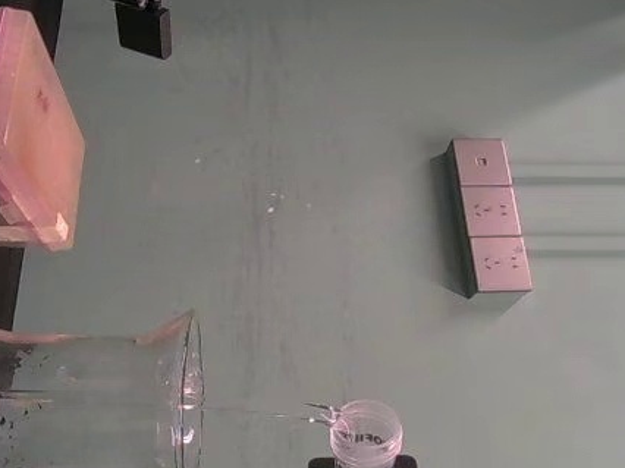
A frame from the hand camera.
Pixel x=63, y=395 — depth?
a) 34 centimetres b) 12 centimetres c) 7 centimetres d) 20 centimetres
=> b
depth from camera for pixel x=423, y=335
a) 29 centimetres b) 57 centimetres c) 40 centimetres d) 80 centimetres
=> d
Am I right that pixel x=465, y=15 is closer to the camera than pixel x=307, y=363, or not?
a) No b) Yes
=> a
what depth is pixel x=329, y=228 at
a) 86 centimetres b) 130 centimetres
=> a
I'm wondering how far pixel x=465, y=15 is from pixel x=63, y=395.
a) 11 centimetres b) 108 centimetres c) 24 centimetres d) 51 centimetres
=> b
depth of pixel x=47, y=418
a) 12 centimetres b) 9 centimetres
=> a
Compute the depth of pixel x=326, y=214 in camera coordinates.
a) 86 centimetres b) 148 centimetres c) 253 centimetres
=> a
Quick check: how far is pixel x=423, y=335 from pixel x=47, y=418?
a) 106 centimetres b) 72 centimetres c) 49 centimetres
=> b
